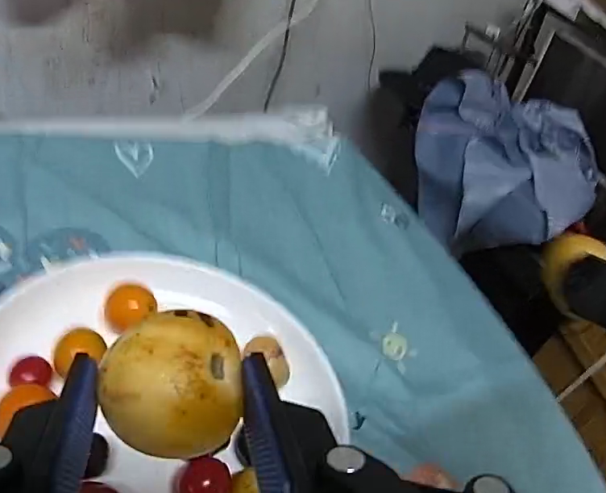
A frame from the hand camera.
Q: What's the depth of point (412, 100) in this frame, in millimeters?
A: about 1151 millimeters
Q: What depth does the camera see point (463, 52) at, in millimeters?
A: about 1356 millimeters
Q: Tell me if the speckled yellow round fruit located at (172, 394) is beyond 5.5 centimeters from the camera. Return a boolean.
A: true
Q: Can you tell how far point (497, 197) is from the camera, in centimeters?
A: about 99.3 centimeters
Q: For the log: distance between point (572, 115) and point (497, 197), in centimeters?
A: about 44.5 centimeters
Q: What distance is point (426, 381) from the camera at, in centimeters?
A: about 40.8 centimeters
